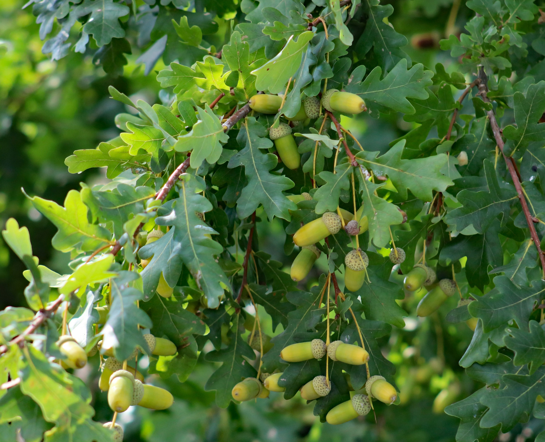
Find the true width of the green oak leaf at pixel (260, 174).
About 3.5 cm.

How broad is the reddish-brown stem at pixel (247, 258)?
About 0.3 cm.

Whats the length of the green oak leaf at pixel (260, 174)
About 6.3 cm.

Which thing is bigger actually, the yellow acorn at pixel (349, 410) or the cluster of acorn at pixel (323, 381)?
The cluster of acorn.

